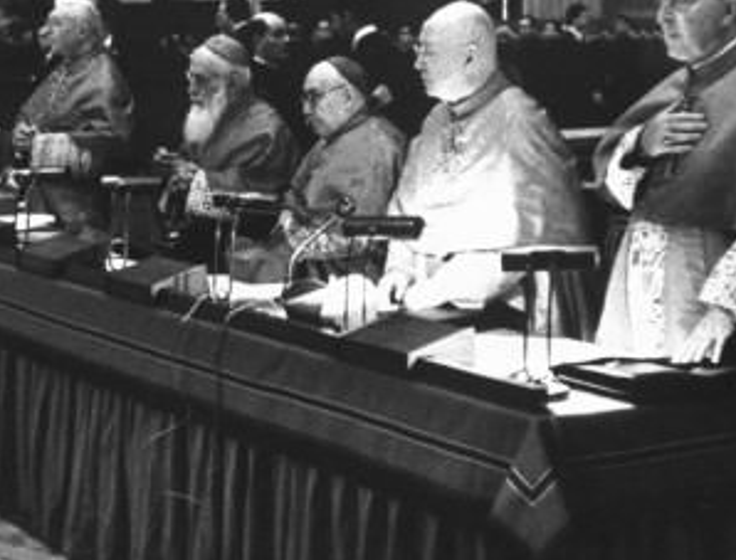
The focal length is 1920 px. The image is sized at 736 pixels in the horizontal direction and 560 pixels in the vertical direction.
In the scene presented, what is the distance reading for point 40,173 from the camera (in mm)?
7282

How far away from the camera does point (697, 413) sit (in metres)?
3.96

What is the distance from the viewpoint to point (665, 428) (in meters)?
3.90

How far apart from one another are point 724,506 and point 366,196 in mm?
1937

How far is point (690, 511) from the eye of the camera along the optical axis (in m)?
3.94

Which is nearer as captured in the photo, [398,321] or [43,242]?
[398,321]

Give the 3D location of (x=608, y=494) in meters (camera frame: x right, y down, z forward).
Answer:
(0.48, 0.43, 3.80)

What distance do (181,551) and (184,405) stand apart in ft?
1.36

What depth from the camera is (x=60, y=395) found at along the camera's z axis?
19.1 ft

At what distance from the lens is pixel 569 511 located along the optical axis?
368 centimetres

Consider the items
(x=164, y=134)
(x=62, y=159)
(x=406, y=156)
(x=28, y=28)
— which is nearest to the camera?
(x=406, y=156)

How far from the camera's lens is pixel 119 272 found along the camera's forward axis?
559 cm

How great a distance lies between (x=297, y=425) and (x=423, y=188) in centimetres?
90

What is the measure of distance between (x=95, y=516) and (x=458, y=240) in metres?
1.48

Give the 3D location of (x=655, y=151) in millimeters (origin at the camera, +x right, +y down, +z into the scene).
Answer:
(631, -282, 4189)

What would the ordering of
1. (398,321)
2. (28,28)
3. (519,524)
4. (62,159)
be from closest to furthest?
(519,524) → (398,321) → (62,159) → (28,28)

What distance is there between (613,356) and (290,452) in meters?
0.86

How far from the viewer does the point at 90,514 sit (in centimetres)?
565

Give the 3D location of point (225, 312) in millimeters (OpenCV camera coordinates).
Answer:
(-372, 84, 5043)

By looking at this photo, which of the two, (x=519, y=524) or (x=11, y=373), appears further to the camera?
(x=11, y=373)

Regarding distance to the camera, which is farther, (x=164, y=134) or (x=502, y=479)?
(x=164, y=134)

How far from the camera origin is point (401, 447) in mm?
4136

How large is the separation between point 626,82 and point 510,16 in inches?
198
